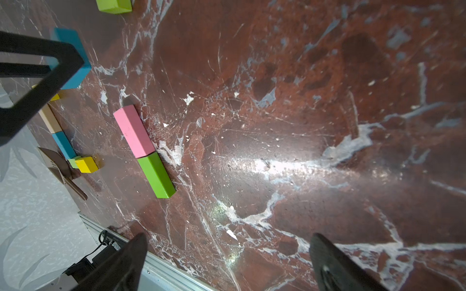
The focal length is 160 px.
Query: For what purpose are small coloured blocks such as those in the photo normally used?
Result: They are normally used for stacking and building during play or learning.
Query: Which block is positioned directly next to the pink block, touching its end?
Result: A green block is directly next to the pink block.
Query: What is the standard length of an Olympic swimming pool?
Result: An Olympic swimming pool is 50 metres long.
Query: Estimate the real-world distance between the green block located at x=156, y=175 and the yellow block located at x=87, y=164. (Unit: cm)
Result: 23.4 cm.
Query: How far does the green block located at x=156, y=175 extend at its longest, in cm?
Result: 6.0 cm.
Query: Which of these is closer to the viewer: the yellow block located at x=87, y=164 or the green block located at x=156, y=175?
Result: The green block.
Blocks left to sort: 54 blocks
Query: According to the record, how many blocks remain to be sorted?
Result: There are 54 blocks left to sort.
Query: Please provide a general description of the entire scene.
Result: The photo looks down on a glossy, reddish-brown surface with pale, marble-like veining. Several coloured blocks, including pink, green, blue and yellow ones, lie towards the left side. Dark gripper parts appear at the edges, and a pale patterned area is visible at the lower left.
